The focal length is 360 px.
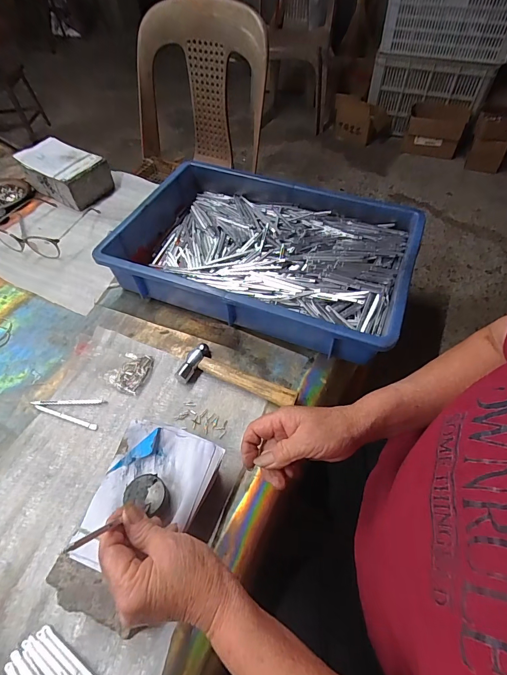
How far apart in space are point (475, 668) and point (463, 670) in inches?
0.43

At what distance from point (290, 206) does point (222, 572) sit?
540 millimetres

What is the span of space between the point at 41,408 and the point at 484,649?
18.58 inches

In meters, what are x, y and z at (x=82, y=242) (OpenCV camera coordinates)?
(-0.297, -0.166, 0.624)

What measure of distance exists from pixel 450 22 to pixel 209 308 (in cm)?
150.1

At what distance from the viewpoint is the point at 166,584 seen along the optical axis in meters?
0.25

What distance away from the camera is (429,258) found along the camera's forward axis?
1275 millimetres

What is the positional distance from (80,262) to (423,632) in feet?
2.07

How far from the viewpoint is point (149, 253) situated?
591 millimetres

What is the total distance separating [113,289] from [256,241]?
0.24 metres

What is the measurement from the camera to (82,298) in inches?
21.82

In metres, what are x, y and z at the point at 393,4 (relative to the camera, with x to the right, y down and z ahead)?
(0.492, -1.173, 1.247)

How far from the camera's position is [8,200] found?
692 mm

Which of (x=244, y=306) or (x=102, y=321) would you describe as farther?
(x=102, y=321)

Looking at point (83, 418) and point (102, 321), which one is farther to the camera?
point (102, 321)

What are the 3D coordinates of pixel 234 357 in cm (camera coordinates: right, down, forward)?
(-2.6, 2.9, 49.4)

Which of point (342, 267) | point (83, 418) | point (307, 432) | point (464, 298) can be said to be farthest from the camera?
point (464, 298)

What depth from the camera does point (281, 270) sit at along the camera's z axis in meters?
0.53

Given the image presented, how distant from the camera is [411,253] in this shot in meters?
0.49

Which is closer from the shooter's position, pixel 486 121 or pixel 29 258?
pixel 29 258

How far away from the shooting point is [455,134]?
1485mm

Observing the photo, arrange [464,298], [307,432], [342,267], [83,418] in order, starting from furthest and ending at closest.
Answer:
[464,298]
[342,267]
[83,418]
[307,432]

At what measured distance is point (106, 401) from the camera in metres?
0.45
